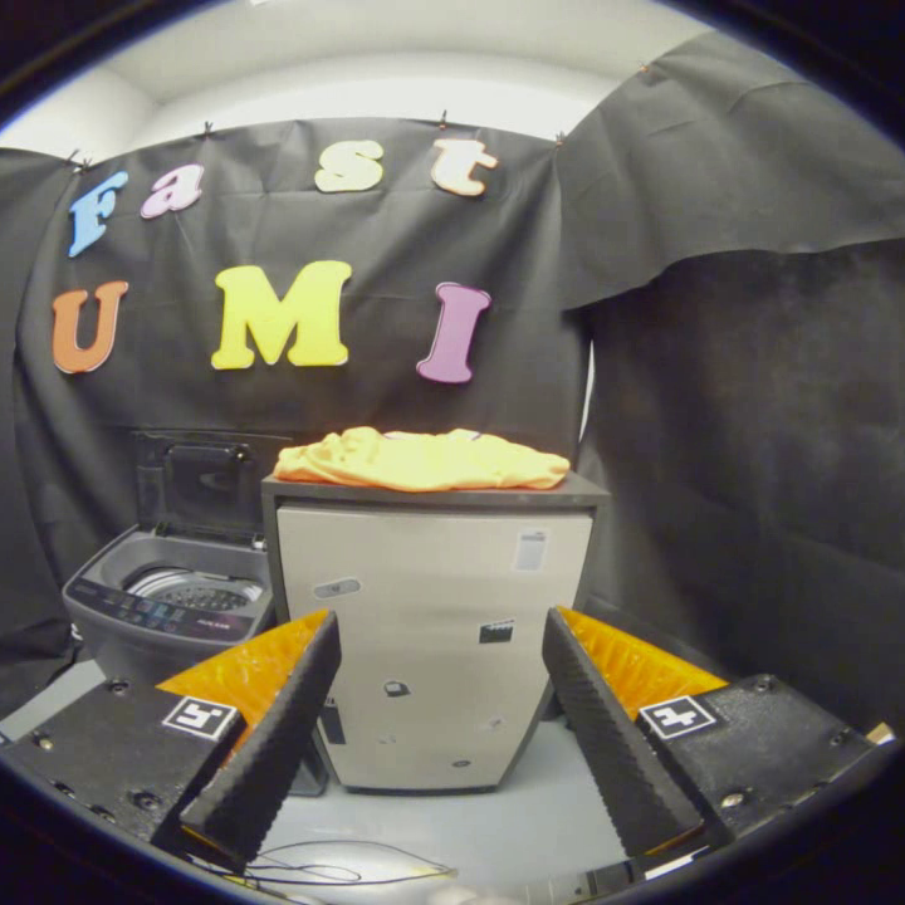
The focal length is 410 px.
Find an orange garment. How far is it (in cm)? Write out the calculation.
Location: (461, 460)
Endpoints: (279, 456), (569, 464)
Size in pixels = √((569 − 279)² + (464 − 456)²) = 290 px
Physical size ≈ 35.8 cm
Distance from the camera = focal length × physical size ÷ size in pixels = 410 × 35.8 ÷ 290 = 50.6 cm
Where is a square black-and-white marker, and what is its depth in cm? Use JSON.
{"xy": [199, 718], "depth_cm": 6.1}
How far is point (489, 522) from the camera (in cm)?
41.9
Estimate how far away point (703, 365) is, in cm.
59.1
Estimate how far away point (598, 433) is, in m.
0.96
